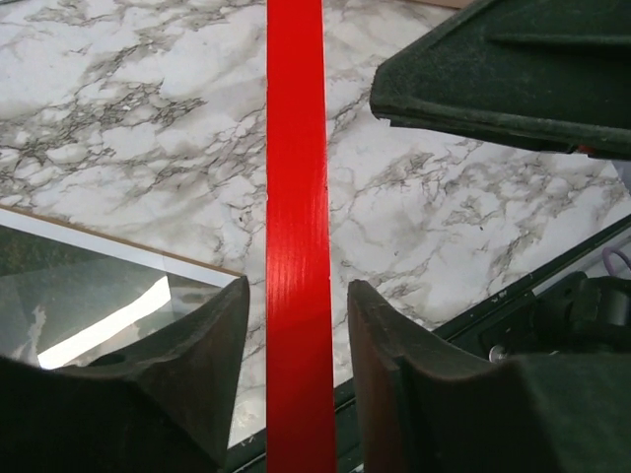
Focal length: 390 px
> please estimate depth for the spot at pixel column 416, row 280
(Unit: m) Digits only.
0.491
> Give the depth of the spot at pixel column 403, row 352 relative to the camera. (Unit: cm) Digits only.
7.9
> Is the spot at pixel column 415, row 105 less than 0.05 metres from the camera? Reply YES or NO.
NO
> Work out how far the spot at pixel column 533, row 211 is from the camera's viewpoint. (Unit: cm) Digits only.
55.6
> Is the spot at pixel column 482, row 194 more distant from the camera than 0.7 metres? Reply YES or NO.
NO
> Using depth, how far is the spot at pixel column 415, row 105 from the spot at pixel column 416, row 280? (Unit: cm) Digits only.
39.9
